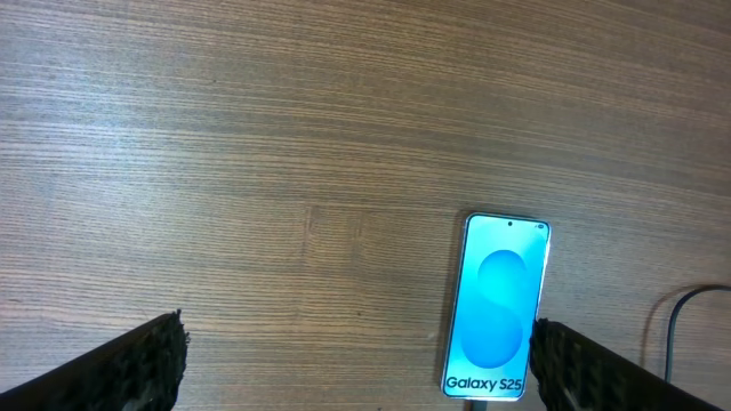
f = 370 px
Q1. which is nearer, the spot at column 177, row 29 or the spot at column 655, row 138
A1. the spot at column 177, row 29

Q2. which is nearer, the spot at column 139, row 231 or the spot at column 82, row 376
A2. the spot at column 82, row 376

Q3. which is nearer, the spot at column 106, row 206 or the spot at column 706, row 160
A3. the spot at column 106, row 206

Q4. Give me the depth of the spot at column 492, row 85. A rough figure will do.
A4. 28 centimetres

Q5. Distance between the spot at column 492, row 85 and the spot at column 177, row 29 please
A rough figure will do.
A5. 23 centimetres

